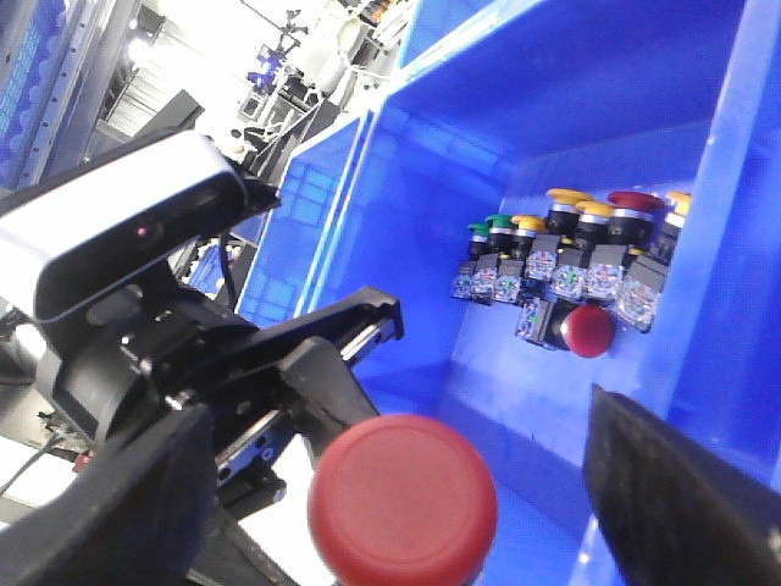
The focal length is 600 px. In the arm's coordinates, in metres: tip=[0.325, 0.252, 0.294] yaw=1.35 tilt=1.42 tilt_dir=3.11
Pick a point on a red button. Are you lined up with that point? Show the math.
Red button: at (630, 200)
Going straight down, the gripper lands at: (446, 467)
Gap right in the picture ≈ 0.021 m
Gap up in the picture ≈ 0.293 m
Picture right, in the arm's axes = (cos(yaw), sin(yaw)) = (cos(1.35), sin(1.35)) = (0.219, 0.976)
Picture up, in the arm's axes = (-sin(yaw), cos(yaw)) = (-0.976, 0.219)
Move = gap right × picture right + gap up × picture up = 0.021 × (0.219, 0.976) + 0.293 × (-0.976, 0.219) = (-0.281, 0.085) m
New position = tip + move = (0.325, 0.252) + (-0.281, 0.085) = (0.044, 0.337) m
Length of the move = √((-0.281)² + 0.085²) = 0.294 m
Lined up (within 0.02 m)? 0.294 ≥ 0.02, so no
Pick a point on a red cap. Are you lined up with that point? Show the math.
Red cap: at (403, 497)
Going straight down, the gripper lands at: (446, 467)
Gap right in the picture ≈ -0.008 m
Gap up in the picture ≈ -0.005 m
Picture right, in the arm's axes = (cos(yaw), sin(yaw)) = (cos(1.35), sin(1.35)) = (0.219, 0.976)
Picture up, in the arm's axes = (-sin(yaw), cos(yaw)) = (-0.976, 0.219)
Move = gap right × picture right + gap up × picture up = -0.008 × (0.219, 0.976) + (-0.005) × (-0.976, 0.219) = (0.003, -0.009) m
New position = tip + move = (0.325, 0.252) + (0.003, -0.009) = (0.328, 0.243) m
Length of the move = √(0.003² + (-0.009)²) = 0.009 m
Lined up (within 0.02 m)? 0.009 < 0.02, so yes
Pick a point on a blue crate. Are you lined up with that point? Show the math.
Blue crate: at (598, 97)
Going straight down, the gripper lands at: (446, 467)
Gap right in the picture ≈ 0.054 m
Gap up in the picture ≈ 0.350 m
Picture right, in the arm's axes = (cos(yaw), sin(yaw)) = (cos(1.35), sin(1.35)) = (0.219, 0.976)
Picture up, in the arm's axes = (-sin(yaw), cos(yaw)) = (-0.976, 0.219)
Move = gap right × picture right + gap up × picture up = 0.054 × (0.219, 0.976) + 0.350 × (-0.976, 0.219) = (-0.330, 0.129) m
New position = tip + move = (0.325, 0.252) + (-0.330, 0.129) = (-0.005, 0.381) m
Length of the move = √((-0.330)² + 0.129²) = 0.354 m
Lined up (within 0.02 m)? 0.354 ≥ 0.02, so no
